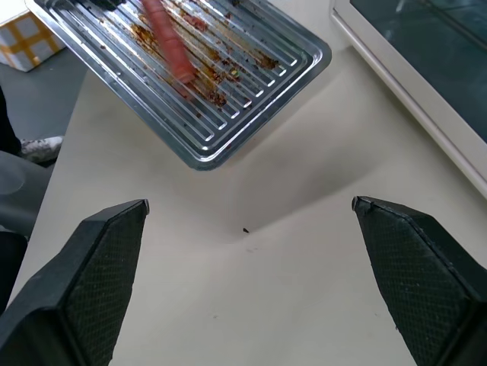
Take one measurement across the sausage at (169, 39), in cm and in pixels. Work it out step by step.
Real size ≈ 1.5 cm
Edges: (159, 44), (178, 35)
Size in pixels = sqrt((178 - 159)^2 + (44 - 35)^2) = 21 px
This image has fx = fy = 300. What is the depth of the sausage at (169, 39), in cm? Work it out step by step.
Depth = focal length * real size / size in pixels = 300 * 1.5 / 21 = 21.4 cm
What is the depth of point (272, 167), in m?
0.232
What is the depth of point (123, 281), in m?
0.078
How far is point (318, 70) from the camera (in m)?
0.218
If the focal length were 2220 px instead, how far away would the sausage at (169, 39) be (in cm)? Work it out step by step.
Depth = focal length * real size / size in pixels = 2220 * 1.5 / 21 = 158.6 cm
